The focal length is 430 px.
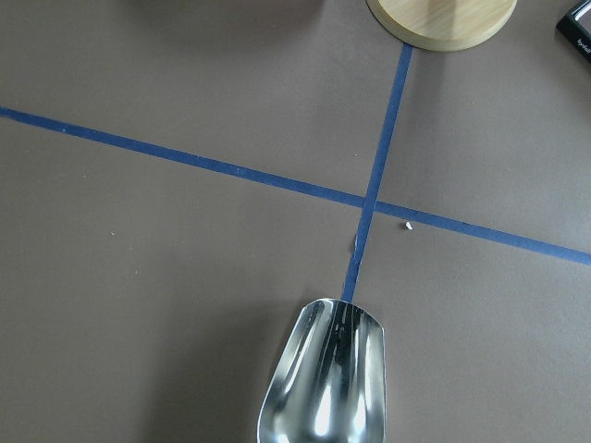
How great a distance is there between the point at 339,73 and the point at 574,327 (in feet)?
1.012

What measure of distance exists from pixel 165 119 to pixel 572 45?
0.391 metres

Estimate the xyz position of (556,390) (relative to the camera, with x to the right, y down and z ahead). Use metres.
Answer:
(0.223, 0.145, 0.364)

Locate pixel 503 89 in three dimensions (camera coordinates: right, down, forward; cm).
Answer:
(19.5, -12.4, 39.8)

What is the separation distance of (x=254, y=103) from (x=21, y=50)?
0.744 ft

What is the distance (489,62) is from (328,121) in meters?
0.163

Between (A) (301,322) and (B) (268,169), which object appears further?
(B) (268,169)

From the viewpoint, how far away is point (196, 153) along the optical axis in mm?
390

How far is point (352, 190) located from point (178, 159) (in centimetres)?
16.0

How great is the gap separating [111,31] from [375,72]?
0.827 feet

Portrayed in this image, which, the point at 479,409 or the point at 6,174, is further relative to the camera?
the point at 6,174

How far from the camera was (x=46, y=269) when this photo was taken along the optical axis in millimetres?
376

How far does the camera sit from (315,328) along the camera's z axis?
35.5 cm

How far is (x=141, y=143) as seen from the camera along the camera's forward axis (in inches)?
15.39

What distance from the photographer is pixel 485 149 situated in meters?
0.391

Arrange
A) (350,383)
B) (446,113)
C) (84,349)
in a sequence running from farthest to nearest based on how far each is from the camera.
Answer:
(446,113), (84,349), (350,383)

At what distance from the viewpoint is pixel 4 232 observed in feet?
1.246

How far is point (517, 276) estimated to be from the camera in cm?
37.6

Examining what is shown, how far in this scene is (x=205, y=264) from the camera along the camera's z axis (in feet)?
1.238

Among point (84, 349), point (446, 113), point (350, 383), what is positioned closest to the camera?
point (350, 383)

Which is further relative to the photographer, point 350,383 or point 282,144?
point 282,144

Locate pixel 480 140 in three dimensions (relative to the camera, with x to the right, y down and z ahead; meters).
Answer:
(0.170, -0.075, 0.392)

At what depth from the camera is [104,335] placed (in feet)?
1.210
